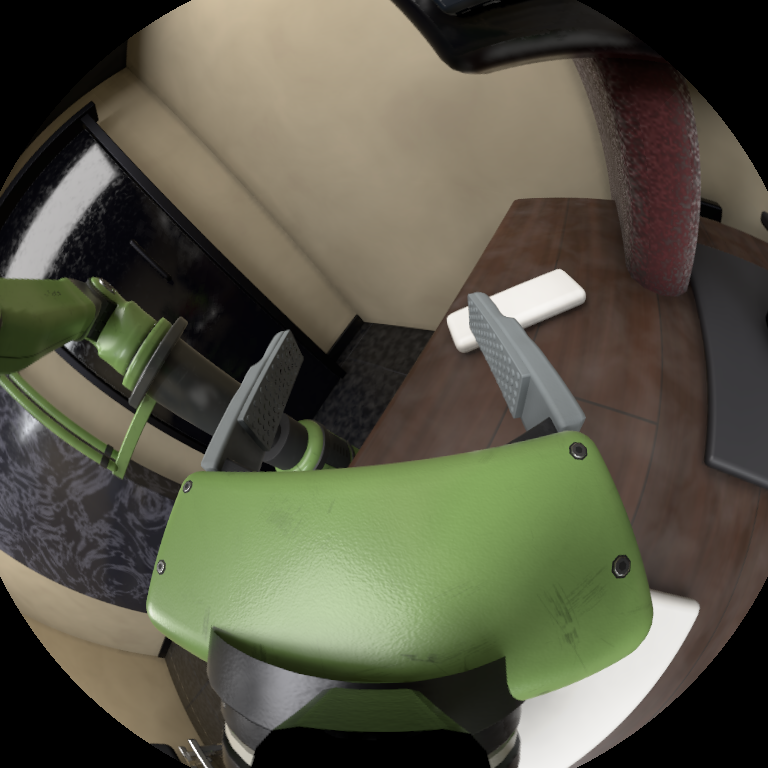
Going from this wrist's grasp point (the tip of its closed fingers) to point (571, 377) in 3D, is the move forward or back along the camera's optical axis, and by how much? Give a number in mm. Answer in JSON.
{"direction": "forward", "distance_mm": 21}

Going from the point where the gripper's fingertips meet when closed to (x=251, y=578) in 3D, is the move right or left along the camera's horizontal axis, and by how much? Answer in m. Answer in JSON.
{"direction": "left", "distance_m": 0.022}

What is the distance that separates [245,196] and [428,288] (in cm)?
113.6

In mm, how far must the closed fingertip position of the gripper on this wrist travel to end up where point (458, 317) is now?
124

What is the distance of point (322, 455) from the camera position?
504 mm

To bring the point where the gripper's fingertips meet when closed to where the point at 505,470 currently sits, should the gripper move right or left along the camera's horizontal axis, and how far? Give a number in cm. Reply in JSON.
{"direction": "right", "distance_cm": 2.5}

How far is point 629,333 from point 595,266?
10.1cm

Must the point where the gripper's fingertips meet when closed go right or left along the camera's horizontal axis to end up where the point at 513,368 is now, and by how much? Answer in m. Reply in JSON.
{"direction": "right", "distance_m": 0.048}

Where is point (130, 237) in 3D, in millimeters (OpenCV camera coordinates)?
(-1082, -625, 589)

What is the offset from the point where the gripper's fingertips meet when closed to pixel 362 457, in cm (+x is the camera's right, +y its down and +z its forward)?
(-1.7, 9.9, 8.7)

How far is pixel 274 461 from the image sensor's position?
0.463m

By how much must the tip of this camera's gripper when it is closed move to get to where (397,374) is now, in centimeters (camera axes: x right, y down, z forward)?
(7.3, -1.7, 121.2)

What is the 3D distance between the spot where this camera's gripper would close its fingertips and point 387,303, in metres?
1.330

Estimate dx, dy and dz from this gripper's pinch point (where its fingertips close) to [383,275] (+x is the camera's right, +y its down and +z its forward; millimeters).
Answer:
(0, -496, 1043)

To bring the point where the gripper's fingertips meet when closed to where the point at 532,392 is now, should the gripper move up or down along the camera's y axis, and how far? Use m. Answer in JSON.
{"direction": "down", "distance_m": 0.035}

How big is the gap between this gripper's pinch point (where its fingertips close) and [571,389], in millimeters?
149

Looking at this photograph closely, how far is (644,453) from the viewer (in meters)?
0.104

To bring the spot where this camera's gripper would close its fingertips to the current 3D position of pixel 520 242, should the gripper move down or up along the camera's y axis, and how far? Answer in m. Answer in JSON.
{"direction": "up", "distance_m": 0.157}

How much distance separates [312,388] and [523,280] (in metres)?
1.359

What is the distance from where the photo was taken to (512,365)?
8.3 cm
